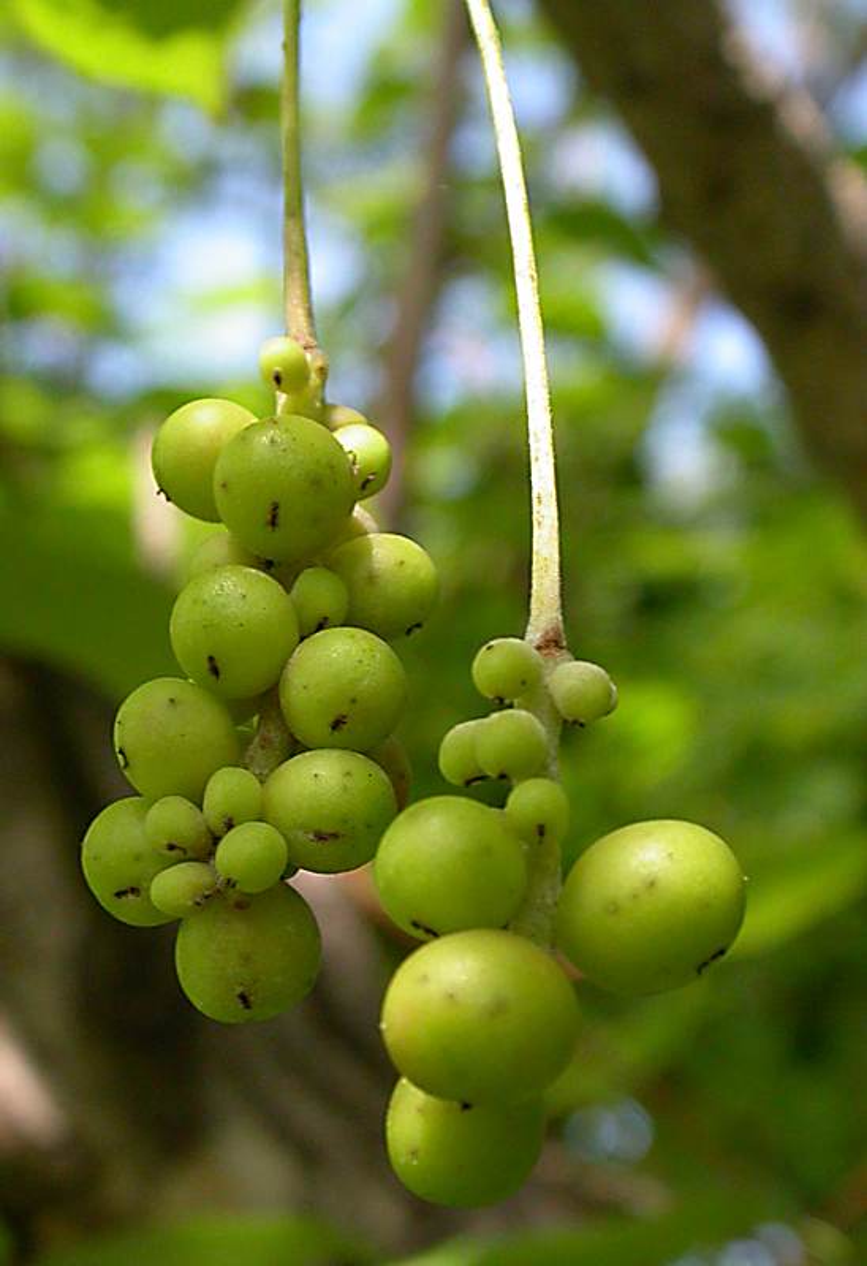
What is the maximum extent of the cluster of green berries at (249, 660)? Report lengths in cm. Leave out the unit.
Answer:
3.8
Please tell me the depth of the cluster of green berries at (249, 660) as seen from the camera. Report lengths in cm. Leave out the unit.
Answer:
13.9
